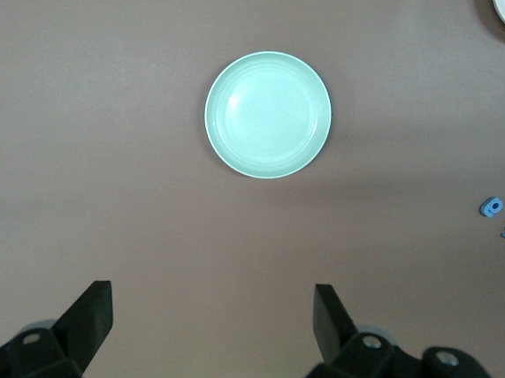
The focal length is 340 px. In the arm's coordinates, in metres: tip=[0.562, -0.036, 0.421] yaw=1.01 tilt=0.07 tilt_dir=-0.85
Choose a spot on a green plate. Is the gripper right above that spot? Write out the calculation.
Green plate: at (269, 105)
Where the gripper would land: (234, 169)
Error right in the picture ≈ 0.058 m
Error up in the picture ≈ 0.106 m
Picture right, in the arm's axes = (cos(yaw), sin(yaw)) = (cos(1.01), sin(1.01)) = (0.532, 0.847)
Picture up, in the arm's axes = (-sin(yaw), cos(yaw)) = (-0.847, 0.532)
Move = error right * picture right + error up * picture up = 0.058 * (0.532, 0.847) + 0.106 * (-0.847, 0.532) = (-0.059, 0.106) m
New position = tip + move = (0.562, -0.036) + (-0.059, 0.106) = (0.503, 0.070) m
Distance to move = sqrt((-0.059)^2 + 0.106^2) = 0.121 m
Lined up (within 0.02 m)? 0.121 >= 0.02, so no
